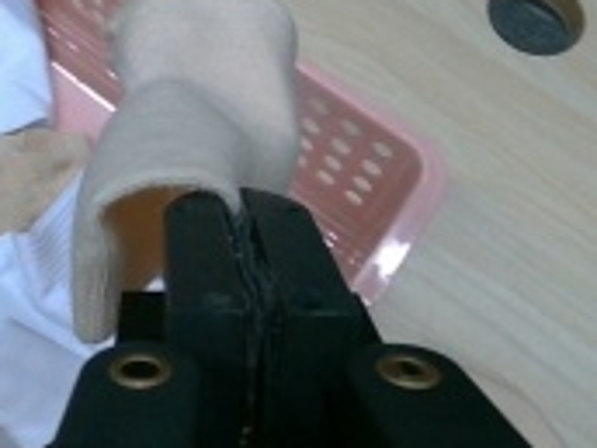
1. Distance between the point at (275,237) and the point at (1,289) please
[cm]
About 24.2 cm
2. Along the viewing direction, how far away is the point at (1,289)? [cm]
About 30.3 cm
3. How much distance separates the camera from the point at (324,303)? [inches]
About 3.1 in
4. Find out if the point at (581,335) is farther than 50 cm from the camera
Nope
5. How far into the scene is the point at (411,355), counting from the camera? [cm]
About 7.7 cm
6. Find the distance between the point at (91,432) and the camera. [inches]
About 2.4 in
